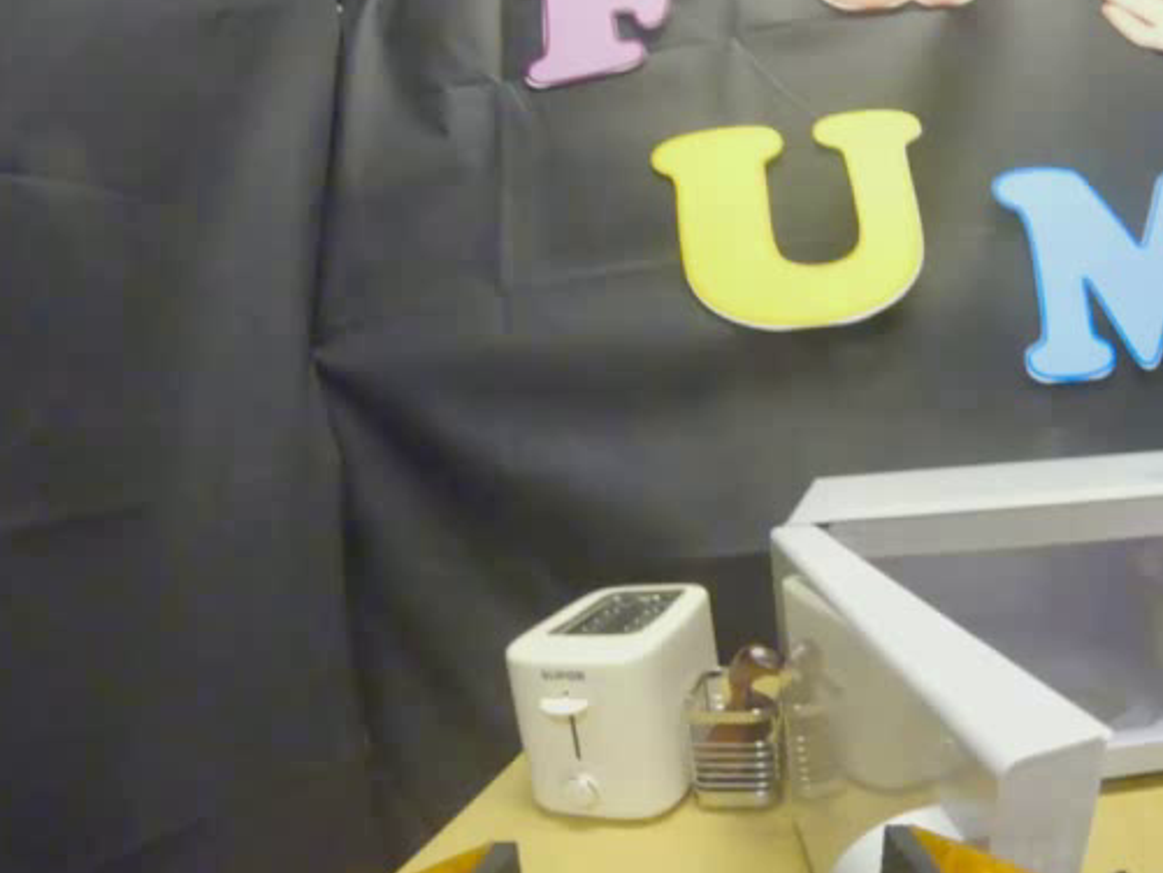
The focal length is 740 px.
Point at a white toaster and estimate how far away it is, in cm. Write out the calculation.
Pixel: (602, 667)
Edge pixels: (514, 702), (683, 702)
Apparent span = 683 - 514 = 169 px
Physical span ≈ 14.2 cm
Depth = focal length * physical span / apparent span = 740 * 14.2 / 169 = 62.2 cm
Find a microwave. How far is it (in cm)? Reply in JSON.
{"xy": [1138, 614], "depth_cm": 59.9}
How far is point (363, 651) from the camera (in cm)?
99.5
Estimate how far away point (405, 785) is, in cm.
100.8
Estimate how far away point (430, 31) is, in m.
0.97
